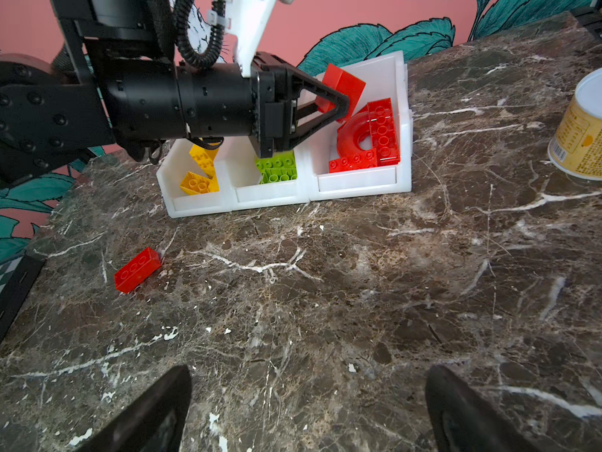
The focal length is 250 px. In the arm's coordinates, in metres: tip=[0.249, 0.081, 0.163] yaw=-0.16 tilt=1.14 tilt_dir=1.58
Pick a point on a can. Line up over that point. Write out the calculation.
Can: pixel (593, 124)
Going straight down, the gripper lands at: (368, 410)
Error right in the picture ≈ 0.226 m
Error up in the picture ≈ 0.186 m
Picture right, in the arm's axes = (cos(yaw), sin(yaw)) = (cos(-0.16), sin(-0.16)) = (0.987, -0.159)
Picture up, in the arm's axes = (-sin(yaw), cos(yaw)) = (0.159, 0.987)
Move = error right × picture right + error up × picture up = 0.226 × (0.987, -0.159) + 0.186 × (0.159, 0.987) = (0.253, 0.148) m
Goal = tip + move = (0.249, 0.081) + (0.253, 0.148) = (0.502, 0.229) m
Length of the move = √(0.253² + 0.148²) = 0.293 m
Lined up to begin with (within 0.02 m)? 0.293 ≥ 0.02, so no
